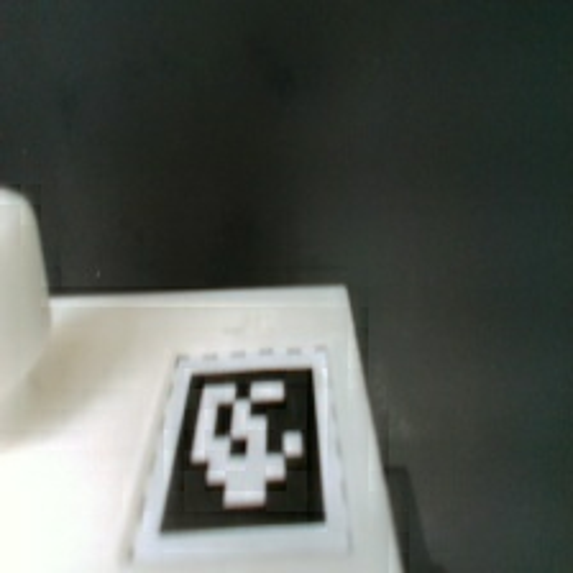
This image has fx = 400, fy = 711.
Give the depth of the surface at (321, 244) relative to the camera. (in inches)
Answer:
5.4 inches or so.
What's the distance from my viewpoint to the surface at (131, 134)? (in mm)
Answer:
Depth: 128 millimetres.
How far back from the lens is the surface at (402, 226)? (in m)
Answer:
It's roughly 0.136 metres from the lens.
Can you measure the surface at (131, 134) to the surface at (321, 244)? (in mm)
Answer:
Close to 64 millimetres.
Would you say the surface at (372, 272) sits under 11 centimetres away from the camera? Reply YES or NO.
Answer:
NO
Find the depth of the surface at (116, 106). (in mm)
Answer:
About 127 millimetres from the camera.
